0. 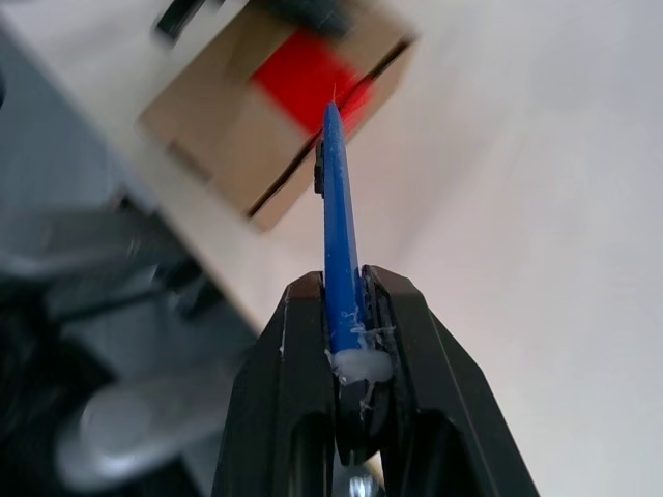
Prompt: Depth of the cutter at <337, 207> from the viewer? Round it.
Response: 10cm.

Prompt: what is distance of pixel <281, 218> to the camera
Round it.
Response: 28cm.

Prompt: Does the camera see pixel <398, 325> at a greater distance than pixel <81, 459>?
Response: No.

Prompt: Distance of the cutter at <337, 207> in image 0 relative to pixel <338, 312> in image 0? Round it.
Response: 3cm.

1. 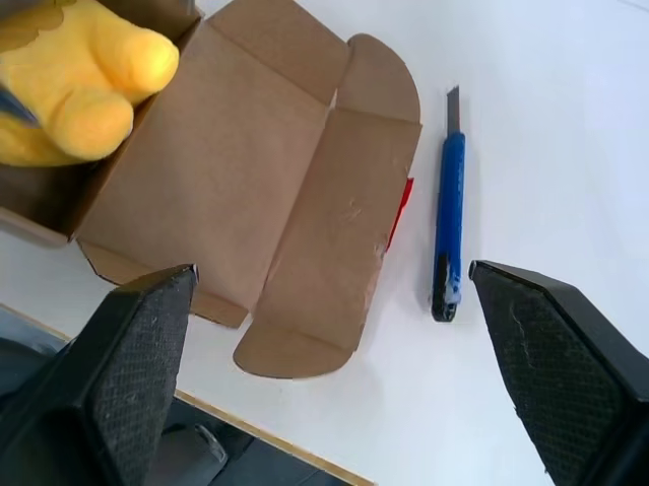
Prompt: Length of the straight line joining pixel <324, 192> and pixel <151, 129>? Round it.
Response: 10cm.

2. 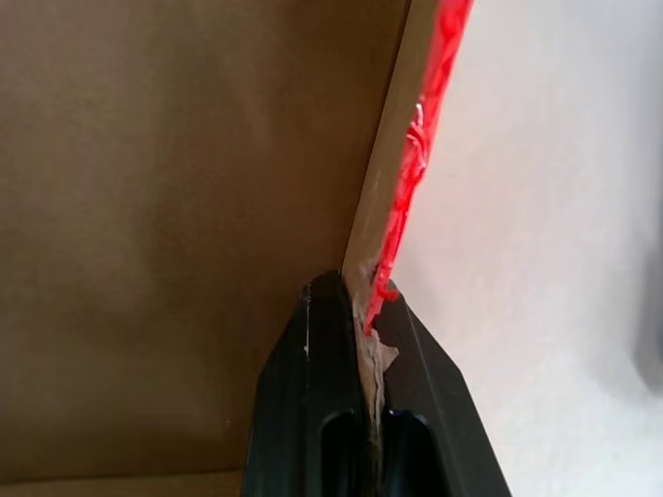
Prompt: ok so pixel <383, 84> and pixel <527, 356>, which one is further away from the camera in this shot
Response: Pixel <527, 356>.

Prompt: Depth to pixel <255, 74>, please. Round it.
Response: 9cm.

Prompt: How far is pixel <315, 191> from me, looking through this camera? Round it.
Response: 10cm.

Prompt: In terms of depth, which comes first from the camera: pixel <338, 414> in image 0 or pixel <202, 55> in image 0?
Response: Pixel <338, 414> in image 0.

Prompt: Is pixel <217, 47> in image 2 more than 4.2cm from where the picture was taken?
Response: Yes.

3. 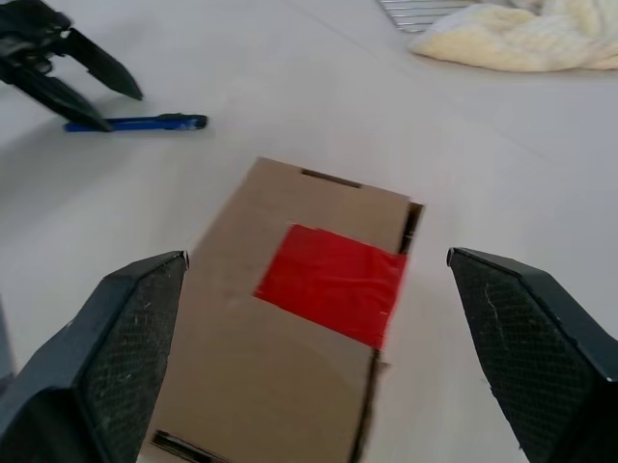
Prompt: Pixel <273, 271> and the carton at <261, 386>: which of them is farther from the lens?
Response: Pixel <273, 271>.

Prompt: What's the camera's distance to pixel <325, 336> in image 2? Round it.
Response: 7cm.

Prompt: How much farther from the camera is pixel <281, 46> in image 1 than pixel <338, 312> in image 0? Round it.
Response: 17cm.

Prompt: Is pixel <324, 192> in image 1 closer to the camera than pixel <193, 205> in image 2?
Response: No.

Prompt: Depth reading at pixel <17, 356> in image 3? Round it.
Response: 20cm.

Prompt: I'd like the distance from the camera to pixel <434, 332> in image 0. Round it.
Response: 7cm.

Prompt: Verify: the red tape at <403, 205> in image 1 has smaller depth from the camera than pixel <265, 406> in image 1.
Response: No.

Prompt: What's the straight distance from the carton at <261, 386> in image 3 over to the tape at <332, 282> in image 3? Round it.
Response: 5cm.

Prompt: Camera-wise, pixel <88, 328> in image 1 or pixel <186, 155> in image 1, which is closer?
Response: Pixel <88, 328> in image 1.

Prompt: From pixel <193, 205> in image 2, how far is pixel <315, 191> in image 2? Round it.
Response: 3cm.

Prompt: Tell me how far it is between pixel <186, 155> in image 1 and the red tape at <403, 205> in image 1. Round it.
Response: 12cm.

